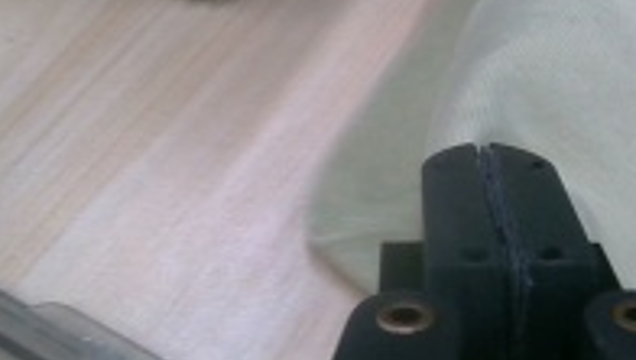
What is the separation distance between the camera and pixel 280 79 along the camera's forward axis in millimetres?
173

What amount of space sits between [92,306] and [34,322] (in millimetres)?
10

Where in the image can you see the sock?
(611, 43)

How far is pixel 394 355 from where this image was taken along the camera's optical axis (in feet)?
0.208

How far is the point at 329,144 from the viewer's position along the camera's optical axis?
0.164 metres

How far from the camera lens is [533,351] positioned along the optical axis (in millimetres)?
71

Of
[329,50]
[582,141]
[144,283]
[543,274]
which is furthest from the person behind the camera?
[329,50]

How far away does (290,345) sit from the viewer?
14.1 cm

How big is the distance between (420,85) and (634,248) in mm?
66

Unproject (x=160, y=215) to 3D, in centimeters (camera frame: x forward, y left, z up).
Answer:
(15.3, 3.2, -0.7)

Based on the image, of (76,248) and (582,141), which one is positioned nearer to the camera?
(582,141)

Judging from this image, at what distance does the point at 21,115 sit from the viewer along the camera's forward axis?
0.163 m

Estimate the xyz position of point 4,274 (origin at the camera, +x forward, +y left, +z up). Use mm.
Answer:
(145, 59, -18)

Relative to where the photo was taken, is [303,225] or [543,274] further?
[303,225]

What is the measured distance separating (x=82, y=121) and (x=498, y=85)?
92mm

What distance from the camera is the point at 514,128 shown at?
12.3cm

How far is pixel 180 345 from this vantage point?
140 millimetres
